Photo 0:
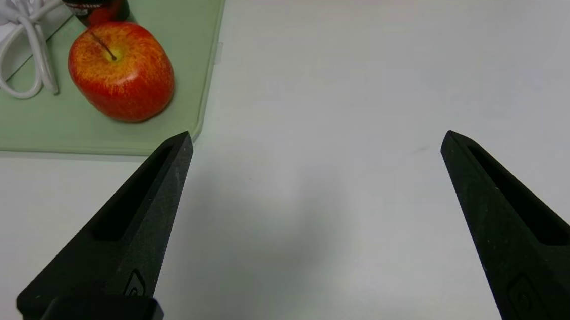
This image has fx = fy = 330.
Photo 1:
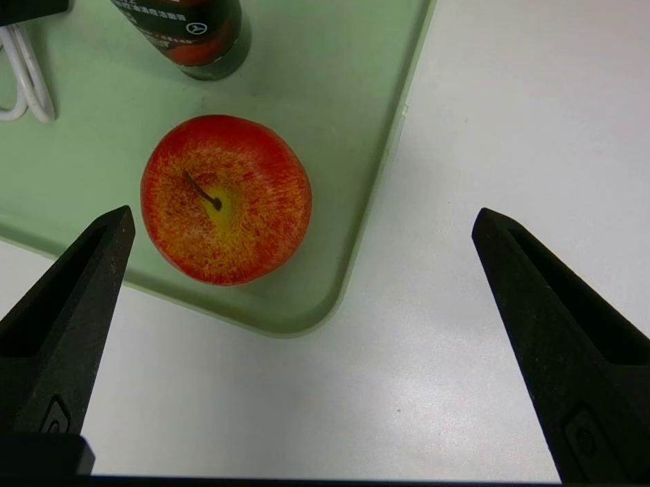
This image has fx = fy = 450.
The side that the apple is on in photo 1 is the left.
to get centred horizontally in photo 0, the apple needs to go right.
